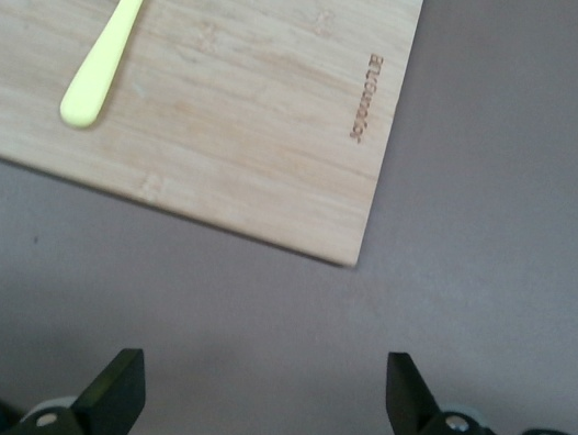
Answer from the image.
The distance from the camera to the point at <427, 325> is twelve inches.
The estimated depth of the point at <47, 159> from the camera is ten inches.
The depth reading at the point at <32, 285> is ten inches.
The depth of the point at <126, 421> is five inches.
